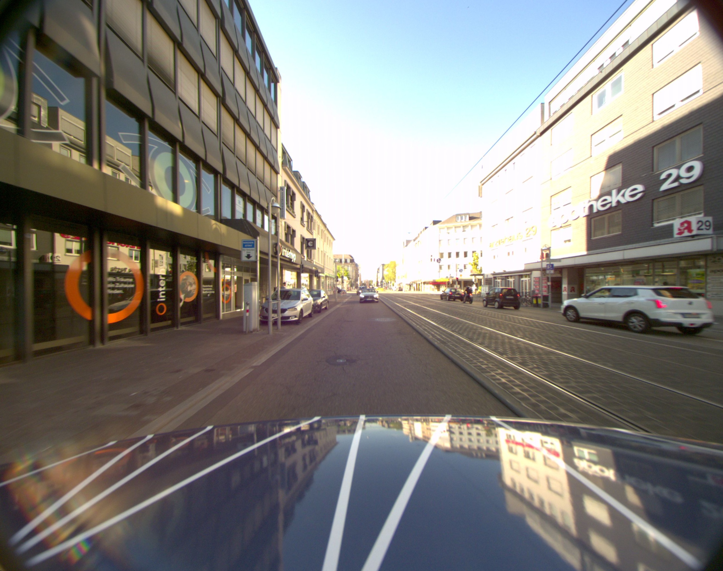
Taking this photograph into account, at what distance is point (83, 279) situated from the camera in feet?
19.9

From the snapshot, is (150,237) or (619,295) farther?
(619,295)

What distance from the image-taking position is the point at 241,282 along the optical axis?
16635 mm

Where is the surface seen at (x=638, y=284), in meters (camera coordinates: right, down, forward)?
(16.97, -0.23, 15.61)

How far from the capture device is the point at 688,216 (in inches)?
514

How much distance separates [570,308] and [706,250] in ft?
21.8

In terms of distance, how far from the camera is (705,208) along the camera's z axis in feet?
40.4

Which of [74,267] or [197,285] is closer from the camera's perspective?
[74,267]

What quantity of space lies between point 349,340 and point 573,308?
32.1 feet

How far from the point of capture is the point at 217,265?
11286 mm

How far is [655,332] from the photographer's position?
774 cm

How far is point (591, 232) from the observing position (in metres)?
18.6

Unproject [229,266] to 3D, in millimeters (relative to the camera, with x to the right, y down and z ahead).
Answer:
(-7888, -1301, 15040)

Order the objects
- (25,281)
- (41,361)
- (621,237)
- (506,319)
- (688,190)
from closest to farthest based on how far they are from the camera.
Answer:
(25,281), (41,361), (506,319), (688,190), (621,237)

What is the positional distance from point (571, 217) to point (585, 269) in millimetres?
4337

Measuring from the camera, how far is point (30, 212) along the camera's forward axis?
436cm

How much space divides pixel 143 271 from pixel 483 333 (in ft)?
35.2

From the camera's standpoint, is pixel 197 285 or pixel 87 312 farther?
pixel 197 285

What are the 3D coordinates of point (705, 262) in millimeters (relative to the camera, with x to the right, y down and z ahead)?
(16634, -1269, 12327)

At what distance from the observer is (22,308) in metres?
4.85

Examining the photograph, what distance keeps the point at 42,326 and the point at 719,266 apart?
25.0 m

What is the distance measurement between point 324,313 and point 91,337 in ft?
34.5

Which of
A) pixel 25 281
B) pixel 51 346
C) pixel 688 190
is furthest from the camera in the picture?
pixel 688 190
